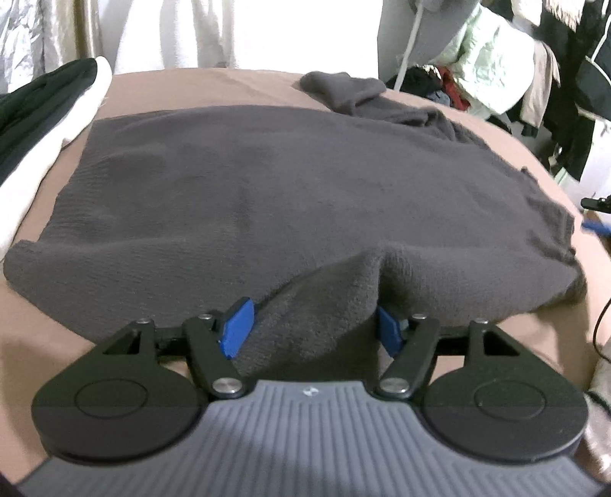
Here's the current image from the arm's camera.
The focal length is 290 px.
If I'm looking through this camera, how far away is the dark grey knit sweater near (267,183) (centimetres)?
Answer: Approximately 27.2 cm.
If I'm looking through this camera, how far away is point (209,232) (centimetres)?
Answer: Approximately 22.5 cm.
If I'm looking through this camera, how far away is point (416,50) (centimetres)?
Answer: Approximately 82.6 cm.
